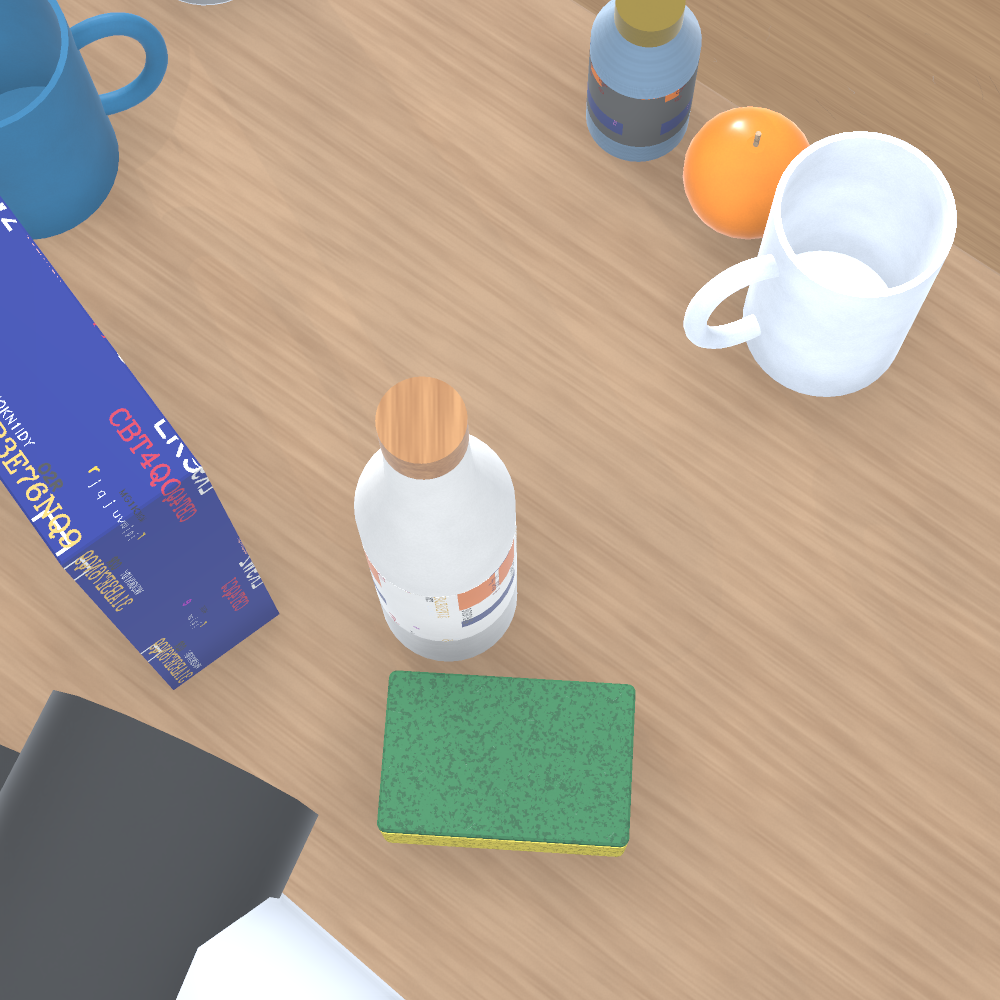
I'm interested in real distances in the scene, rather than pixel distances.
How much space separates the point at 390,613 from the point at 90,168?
256 mm

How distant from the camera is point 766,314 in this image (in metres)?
0.818

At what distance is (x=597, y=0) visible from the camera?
160.1 centimetres

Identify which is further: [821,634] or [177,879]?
[821,634]

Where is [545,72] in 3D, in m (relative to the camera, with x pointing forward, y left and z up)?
(0.910, -0.022, 0.205)

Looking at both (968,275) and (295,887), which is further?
(968,275)

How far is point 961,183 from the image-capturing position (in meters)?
1.472

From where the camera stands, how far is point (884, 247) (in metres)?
0.849

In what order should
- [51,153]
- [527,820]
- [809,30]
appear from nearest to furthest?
[527,820]
[51,153]
[809,30]

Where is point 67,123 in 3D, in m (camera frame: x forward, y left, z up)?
(0.822, 0.188, 0.163)

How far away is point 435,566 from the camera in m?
0.687

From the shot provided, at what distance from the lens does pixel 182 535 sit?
0.675 meters

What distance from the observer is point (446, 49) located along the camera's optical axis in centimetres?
91.5

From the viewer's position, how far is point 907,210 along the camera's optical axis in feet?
2.649

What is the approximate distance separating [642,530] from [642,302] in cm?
11.0

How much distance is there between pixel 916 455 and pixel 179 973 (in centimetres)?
57.0

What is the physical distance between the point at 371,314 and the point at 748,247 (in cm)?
17.8
